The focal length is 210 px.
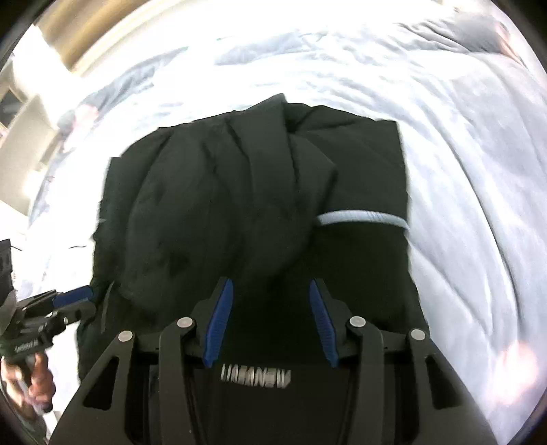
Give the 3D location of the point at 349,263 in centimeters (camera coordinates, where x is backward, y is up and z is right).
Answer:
(-15.5, -2.7, 5.8)

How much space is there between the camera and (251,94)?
1.089 feet

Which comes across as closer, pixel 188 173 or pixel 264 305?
pixel 264 305

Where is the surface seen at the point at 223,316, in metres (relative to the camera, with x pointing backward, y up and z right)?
(-0.090, -0.040, -0.023)

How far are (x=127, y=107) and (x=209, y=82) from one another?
0.920 ft

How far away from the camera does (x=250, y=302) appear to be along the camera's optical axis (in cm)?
15.1

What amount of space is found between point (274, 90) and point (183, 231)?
0.998 feet

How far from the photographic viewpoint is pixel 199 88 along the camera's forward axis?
0.379 metres

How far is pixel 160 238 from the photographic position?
0.177 meters

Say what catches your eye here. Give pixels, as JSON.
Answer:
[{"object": "silver printed logo", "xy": [256, 373]}]

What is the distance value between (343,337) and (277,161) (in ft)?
0.536

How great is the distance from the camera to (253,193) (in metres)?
0.185

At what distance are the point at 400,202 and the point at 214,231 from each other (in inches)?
6.80

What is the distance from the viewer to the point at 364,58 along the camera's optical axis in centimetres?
31.1

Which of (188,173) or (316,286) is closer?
(316,286)

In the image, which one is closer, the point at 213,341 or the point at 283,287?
the point at 213,341

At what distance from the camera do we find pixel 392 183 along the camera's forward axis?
0.606ft

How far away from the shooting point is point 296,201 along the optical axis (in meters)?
0.178
